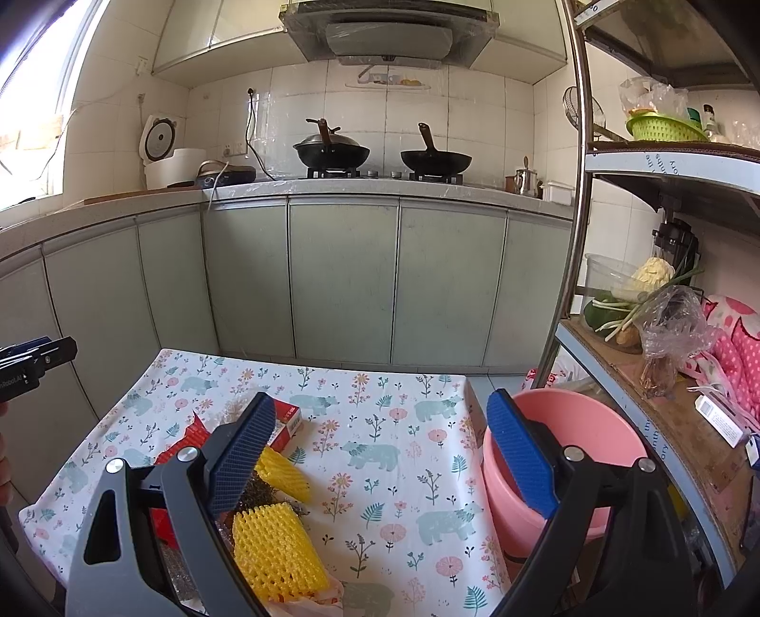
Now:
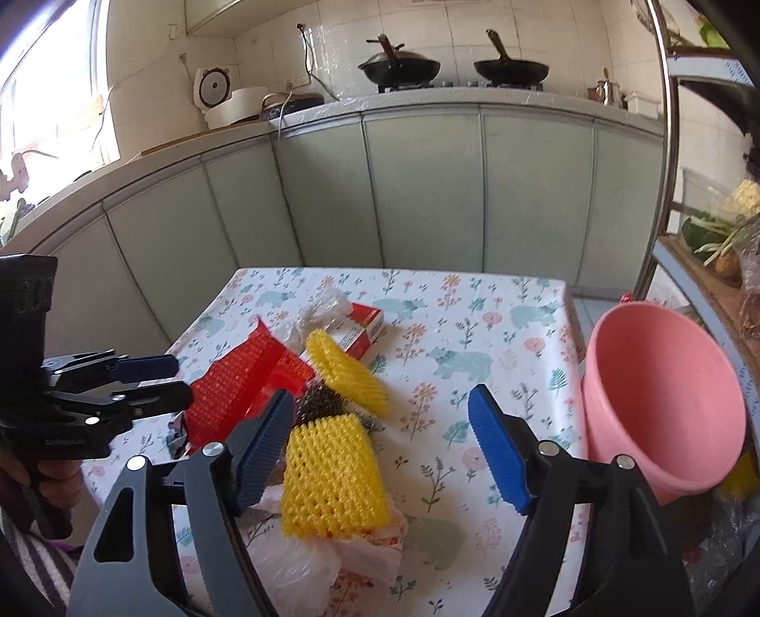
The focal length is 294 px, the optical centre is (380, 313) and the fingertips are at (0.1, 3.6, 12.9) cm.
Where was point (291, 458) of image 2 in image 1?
[238, 538]
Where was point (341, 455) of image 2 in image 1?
[281, 536]
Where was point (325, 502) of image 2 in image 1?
[275, 573]
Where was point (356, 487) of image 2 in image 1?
[298, 560]
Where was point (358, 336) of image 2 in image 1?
[280, 432]
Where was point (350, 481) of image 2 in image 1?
[292, 556]
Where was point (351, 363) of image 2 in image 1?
[277, 457]
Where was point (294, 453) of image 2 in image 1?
[240, 534]
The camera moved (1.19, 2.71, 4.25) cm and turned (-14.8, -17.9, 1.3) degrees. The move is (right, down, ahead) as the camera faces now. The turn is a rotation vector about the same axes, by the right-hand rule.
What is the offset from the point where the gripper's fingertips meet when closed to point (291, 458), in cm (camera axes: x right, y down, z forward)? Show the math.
Same point in image 1: (238, 538)
Lens distortion: too large to triangulate
Estimated depth ~ 15.6 cm
Right of the camera ~ -5.4 cm
Down from the camera ~ 8.8 cm
Offset = (right, down, depth) - fingertips = (-5.4, 8.8, 15.6) - (0.1, 3.6, 12.9) = (-5.5, 5.2, 2.7) cm
Between the fingers? no
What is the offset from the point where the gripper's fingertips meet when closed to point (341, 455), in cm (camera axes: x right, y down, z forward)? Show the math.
Same point in image 1: (281, 536)
Lens distortion: too large to triangulate
Estimated depth ~ 15.5 cm
Right of the camera ~ -2.3 cm
Down from the camera ~ 8.3 cm
Offset = (right, down, depth) - fingertips = (-2.3, 8.3, 15.5) - (0.1, 3.6, 12.9) = (-2.4, 4.7, 2.6) cm
Between the fingers? no
